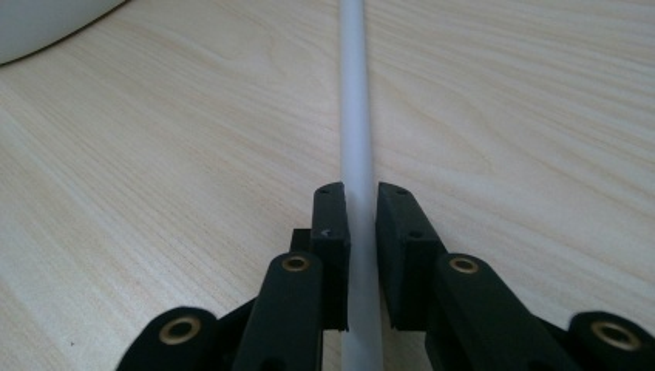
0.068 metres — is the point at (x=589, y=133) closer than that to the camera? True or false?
False.
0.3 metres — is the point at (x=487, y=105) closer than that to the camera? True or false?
True.
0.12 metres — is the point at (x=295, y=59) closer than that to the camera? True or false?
False.
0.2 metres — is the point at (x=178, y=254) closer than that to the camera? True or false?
True.
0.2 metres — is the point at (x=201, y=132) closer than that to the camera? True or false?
True.
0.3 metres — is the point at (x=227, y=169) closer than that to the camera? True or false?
True.
